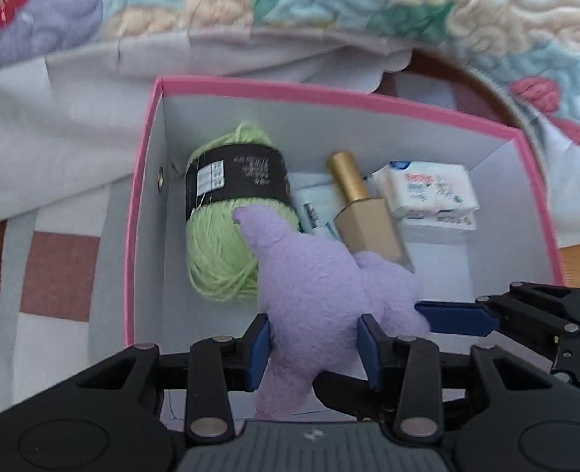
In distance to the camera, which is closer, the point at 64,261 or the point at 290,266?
the point at 290,266

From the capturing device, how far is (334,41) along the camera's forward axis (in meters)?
0.230

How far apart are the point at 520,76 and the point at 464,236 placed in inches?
5.75

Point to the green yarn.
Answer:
(222, 212)

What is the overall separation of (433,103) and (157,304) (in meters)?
0.260

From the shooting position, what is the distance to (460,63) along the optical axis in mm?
225

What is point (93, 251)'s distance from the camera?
0.239 m

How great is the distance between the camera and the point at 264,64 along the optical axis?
0.245 meters

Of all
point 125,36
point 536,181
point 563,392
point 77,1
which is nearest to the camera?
point 563,392

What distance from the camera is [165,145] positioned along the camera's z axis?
225 mm

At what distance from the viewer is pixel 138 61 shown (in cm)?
19.7

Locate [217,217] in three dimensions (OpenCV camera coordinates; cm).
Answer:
(-4.0, -1.0, 19.6)

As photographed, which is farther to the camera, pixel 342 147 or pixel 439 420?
pixel 342 147

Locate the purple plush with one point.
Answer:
[312,289]

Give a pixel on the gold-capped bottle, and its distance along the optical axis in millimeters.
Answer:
(367, 216), 242 millimeters

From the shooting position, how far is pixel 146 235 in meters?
0.180

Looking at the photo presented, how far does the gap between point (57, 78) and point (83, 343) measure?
17.7 cm

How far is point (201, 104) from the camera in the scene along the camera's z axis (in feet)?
0.663

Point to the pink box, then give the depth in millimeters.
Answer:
[142,174], 168 millimeters

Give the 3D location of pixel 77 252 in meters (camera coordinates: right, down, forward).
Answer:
(-0.160, 0.012, 0.235)

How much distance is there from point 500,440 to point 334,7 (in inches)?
9.15
